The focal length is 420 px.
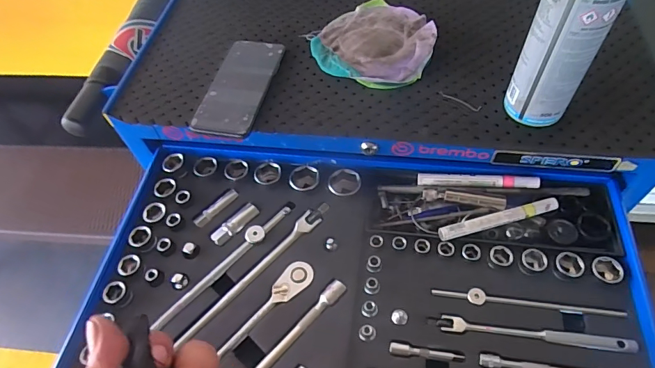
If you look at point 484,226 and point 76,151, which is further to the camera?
point 76,151

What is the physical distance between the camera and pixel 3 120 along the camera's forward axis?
1.62 meters

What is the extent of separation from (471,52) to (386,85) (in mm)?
129

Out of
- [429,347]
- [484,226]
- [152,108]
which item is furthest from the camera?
[152,108]

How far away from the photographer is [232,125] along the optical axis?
1.611ft

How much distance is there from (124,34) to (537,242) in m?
0.65

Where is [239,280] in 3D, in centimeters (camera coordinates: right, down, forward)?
(-10.1, 11.0, 48.0)

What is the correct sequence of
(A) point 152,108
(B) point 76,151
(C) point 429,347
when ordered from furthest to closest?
(B) point 76,151 → (A) point 152,108 → (C) point 429,347

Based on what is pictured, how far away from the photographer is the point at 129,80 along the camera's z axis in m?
0.55

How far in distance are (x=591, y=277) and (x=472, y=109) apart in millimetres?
221

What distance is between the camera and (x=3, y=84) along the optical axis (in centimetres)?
141.7

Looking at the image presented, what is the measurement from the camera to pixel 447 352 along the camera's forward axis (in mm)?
422

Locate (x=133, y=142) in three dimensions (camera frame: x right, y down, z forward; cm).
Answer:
(-25.6, -5.4, 55.5)

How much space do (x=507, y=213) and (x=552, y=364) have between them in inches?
6.23

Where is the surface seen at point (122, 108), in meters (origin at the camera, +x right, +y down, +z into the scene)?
(-0.257, -0.095, 0.526)

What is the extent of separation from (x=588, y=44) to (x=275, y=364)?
0.43 metres

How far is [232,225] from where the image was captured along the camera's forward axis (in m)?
0.52

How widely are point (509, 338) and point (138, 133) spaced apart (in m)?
0.49

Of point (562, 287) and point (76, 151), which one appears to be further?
point (76, 151)

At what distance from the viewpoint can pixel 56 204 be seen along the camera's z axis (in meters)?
1.23

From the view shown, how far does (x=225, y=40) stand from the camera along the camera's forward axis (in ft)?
1.98

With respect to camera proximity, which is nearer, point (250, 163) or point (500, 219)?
point (500, 219)

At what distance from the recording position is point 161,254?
0.50m
